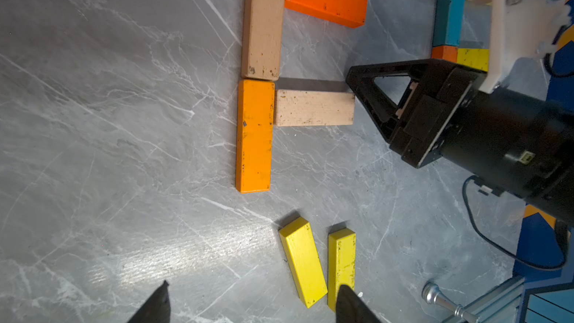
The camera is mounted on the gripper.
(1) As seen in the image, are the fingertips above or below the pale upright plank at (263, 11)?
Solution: below
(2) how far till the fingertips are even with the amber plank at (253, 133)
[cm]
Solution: 12.9 centimetres
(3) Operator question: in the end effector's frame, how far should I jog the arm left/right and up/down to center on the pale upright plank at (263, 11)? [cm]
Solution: right by 0.6 centimetres; up by 9.7 centimetres
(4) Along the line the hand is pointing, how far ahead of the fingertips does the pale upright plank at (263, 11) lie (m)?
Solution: 0.156 metres
